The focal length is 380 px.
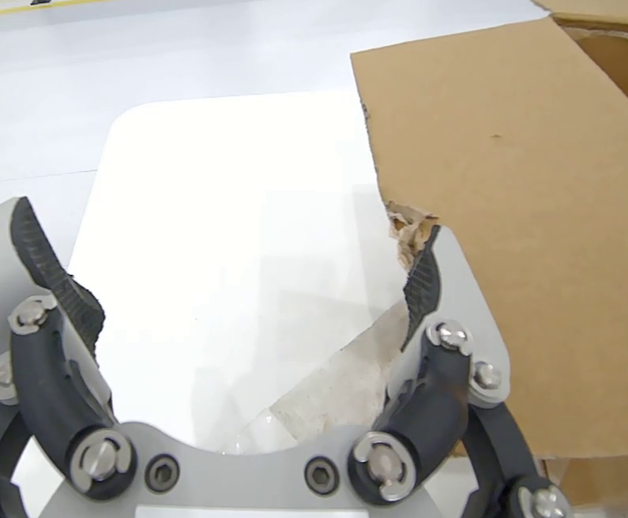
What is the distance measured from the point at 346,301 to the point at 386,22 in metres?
2.226

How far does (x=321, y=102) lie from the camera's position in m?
0.438

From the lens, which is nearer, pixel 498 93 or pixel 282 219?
pixel 498 93

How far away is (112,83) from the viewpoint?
158.3 centimetres

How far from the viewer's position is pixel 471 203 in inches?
6.18

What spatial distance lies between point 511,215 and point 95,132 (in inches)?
65.12

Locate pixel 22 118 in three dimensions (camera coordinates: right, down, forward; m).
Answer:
(-1.288, -0.614, 1.405)

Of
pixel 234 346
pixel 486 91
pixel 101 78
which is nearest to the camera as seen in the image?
pixel 486 91

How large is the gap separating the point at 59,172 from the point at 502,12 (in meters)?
2.509

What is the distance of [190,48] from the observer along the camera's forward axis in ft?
5.874

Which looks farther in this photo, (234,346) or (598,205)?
(234,346)

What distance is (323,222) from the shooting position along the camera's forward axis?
1.129ft

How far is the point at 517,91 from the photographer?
19.9 centimetres

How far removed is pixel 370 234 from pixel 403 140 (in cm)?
15.7

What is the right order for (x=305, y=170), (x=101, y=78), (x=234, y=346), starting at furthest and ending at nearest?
(x=101, y=78), (x=305, y=170), (x=234, y=346)

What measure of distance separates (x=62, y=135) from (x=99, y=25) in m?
1.029

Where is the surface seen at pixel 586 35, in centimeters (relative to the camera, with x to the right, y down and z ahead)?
(17.4, -14.1, 24.8)

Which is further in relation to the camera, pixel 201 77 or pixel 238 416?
pixel 201 77

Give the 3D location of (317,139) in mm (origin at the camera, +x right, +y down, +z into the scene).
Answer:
(5, -128, 404)

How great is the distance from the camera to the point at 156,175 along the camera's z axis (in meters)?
0.356

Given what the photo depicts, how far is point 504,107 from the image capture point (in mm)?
192

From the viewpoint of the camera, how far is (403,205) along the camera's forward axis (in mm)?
168

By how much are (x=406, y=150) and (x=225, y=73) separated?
1.768m
